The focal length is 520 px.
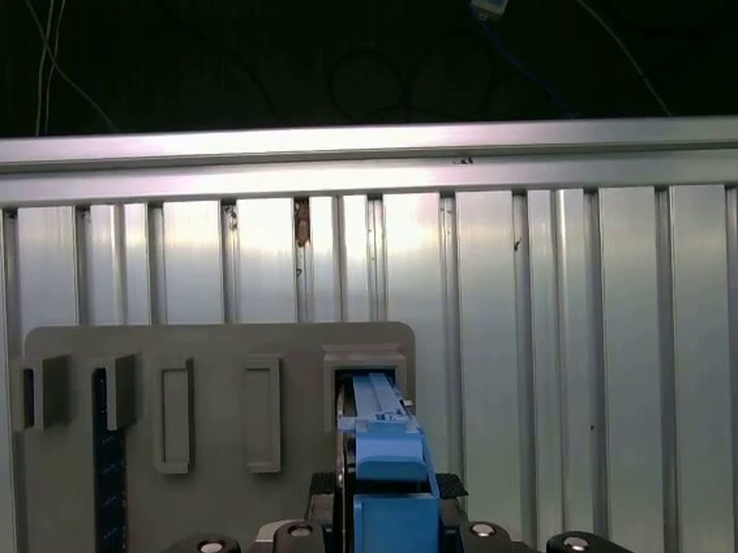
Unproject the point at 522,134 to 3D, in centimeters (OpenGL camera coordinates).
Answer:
(8.4, 7.7, -28.8)

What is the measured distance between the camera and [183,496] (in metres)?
0.266

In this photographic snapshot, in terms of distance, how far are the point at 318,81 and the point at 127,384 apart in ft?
3.279

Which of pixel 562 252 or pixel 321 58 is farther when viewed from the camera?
pixel 321 58

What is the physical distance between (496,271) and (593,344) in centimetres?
6.9

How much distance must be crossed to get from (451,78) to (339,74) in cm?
24.4

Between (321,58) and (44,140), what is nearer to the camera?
(44,140)

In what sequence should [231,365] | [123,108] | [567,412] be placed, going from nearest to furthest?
[231,365], [567,412], [123,108]

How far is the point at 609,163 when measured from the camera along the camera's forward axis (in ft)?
0.957

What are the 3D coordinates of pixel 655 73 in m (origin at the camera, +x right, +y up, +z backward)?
(0.631, 0.447, -1.171)

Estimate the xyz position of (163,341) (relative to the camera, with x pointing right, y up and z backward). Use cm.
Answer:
(-10.8, -3.4, -26.8)

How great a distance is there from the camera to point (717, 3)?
1.178 meters

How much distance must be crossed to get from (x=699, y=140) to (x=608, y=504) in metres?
0.208

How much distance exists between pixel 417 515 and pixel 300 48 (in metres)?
1.164

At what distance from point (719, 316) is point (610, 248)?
73 mm

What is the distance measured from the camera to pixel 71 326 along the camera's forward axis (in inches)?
10.57

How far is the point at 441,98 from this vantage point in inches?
45.14

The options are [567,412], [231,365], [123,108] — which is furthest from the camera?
[123,108]

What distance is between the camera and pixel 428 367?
11.20 inches

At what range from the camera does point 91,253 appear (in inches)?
10.96

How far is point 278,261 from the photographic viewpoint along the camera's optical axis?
282 mm

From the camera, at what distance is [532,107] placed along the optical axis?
45.55 inches
